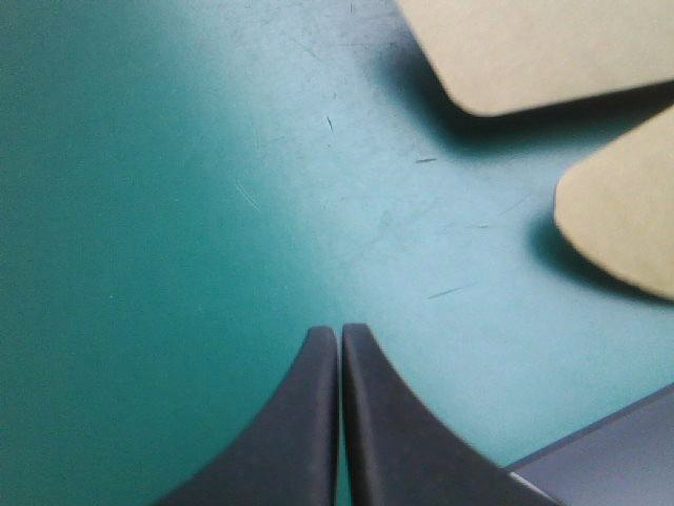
**Question:** From where this photo was taken, how far away is pixel x=251, y=369? (Unit: inches) Digits only.
**Answer:** 8.2

**Question:** From where this photo was taken, how far away is pixel x=280, y=261? (Unit: inches) Digits only.
**Answer:** 8.7

**Question:** From where this photo was taken, how far away is pixel x=376, y=222? (Unit: inches) Digits only.
**Answer:** 8.7

**Question:** From where this photo was taken, how far away is pixel x=92, y=84? (Unit: inches) Digits only.
**Answer:** 10.3

**Question:** From where this photo was taken, how far away is pixel x=484, y=434? (Unit: inches) Digits only.
**Answer:** 7.5

